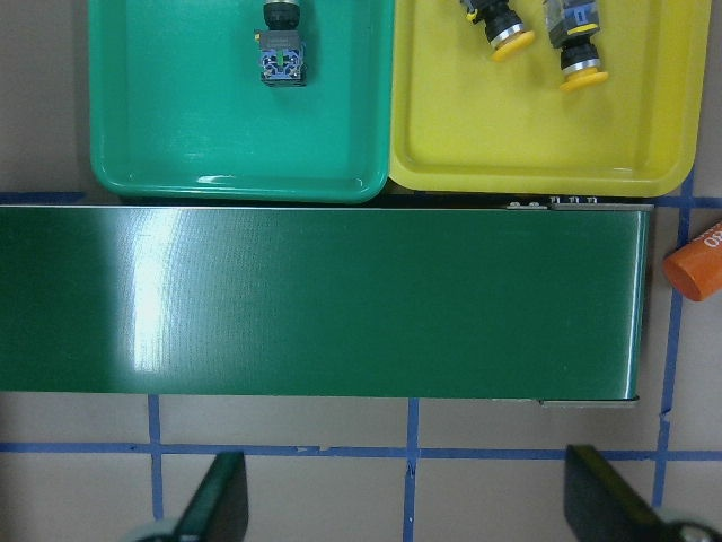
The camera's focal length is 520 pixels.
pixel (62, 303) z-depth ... 16in.
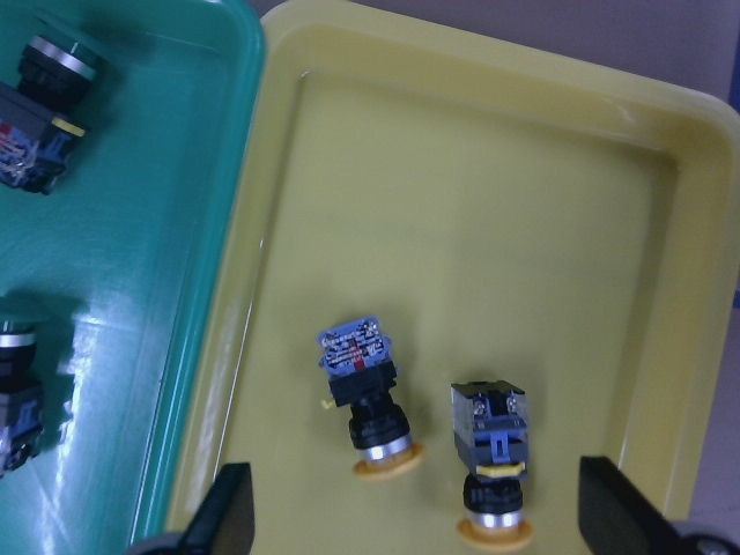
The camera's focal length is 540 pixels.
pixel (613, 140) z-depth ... 11in.
